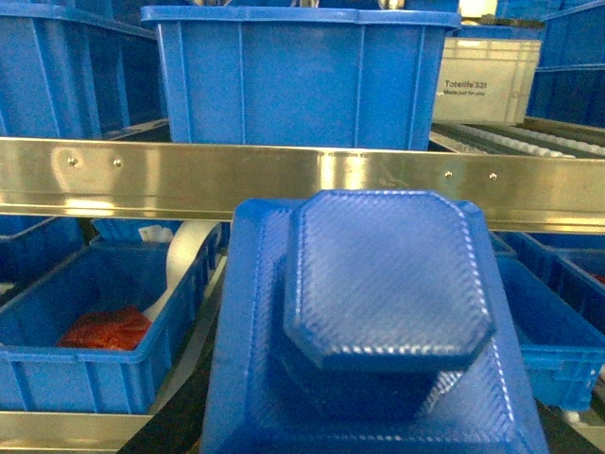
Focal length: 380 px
I'd like the distance from the camera to point 582,224. Report lengths in m. Answer in JSON.
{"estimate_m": 0.485}
I'd like the distance from the camera to point 329,117. Report lengths in m. Answer in JSON.
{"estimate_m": 0.441}
I'd like the distance from the camera to point 97,398. Report lengths in m. Answer in JSON.
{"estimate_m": 0.698}
I'd like the distance from the camera to point 96,281. Report lengths in m. Answer in JSON.
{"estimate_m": 1.101}
I'd like the distance from the camera to point 509,384. Report lengths in m. Answer in JSON.
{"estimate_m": 0.064}
I'd like the distance from the camera to point 40,60. Report lengths in m. Answer in JSON.
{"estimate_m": 0.413}
How far back from the lens is point 36,123? Report lengths in m. Answer in JSON.
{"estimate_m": 0.448}
